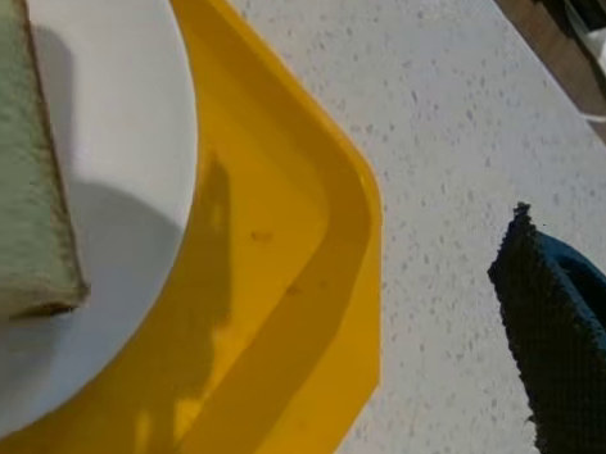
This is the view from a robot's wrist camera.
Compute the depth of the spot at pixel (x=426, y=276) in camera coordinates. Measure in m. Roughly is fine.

0.36 m

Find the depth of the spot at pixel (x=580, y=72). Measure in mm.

1773 mm

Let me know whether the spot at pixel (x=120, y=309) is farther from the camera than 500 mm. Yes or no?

no

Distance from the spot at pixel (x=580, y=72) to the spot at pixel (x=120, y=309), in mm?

1661 mm

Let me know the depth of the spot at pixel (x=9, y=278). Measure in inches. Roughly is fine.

9 in

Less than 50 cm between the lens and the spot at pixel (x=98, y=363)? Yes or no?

yes

